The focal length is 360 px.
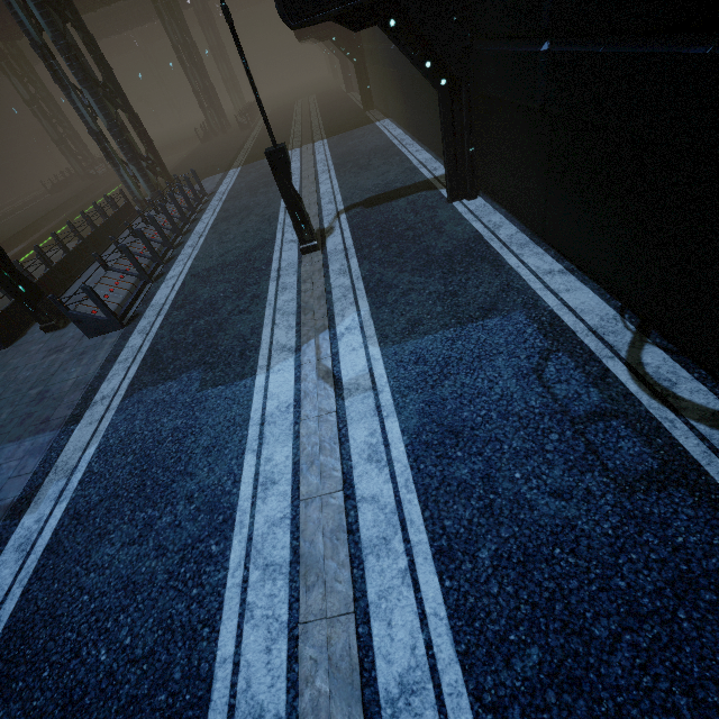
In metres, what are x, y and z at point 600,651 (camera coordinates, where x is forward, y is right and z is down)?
(2.81, 1.88, 2.28)

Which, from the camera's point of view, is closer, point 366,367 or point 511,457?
point 511,457

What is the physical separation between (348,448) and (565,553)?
102 inches

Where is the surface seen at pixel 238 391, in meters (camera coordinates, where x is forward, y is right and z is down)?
(6.19, -2.08, 0.55)

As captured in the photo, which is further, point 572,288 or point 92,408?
point 92,408

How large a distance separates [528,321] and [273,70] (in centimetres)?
7430

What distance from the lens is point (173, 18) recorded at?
91.7 feet

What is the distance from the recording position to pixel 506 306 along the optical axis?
6027 millimetres

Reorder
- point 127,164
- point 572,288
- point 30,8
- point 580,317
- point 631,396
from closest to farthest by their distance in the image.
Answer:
point 631,396, point 580,317, point 572,288, point 30,8, point 127,164

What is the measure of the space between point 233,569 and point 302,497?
3.42 feet

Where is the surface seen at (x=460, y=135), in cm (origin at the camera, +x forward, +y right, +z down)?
(854, 239, -532)

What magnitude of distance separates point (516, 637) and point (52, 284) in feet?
51.2

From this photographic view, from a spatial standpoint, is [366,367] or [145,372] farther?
[145,372]

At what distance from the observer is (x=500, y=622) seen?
10.1 feet

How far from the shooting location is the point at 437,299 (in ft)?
21.8

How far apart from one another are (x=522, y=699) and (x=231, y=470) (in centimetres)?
391

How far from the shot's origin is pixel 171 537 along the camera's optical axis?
4.48 metres

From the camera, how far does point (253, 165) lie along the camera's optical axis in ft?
64.7

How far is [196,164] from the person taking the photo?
25.0 meters

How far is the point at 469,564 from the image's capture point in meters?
3.46

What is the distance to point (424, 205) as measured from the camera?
391 inches

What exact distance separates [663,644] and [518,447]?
190 centimetres

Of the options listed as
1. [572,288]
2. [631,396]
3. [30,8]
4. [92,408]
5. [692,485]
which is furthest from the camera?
[30,8]
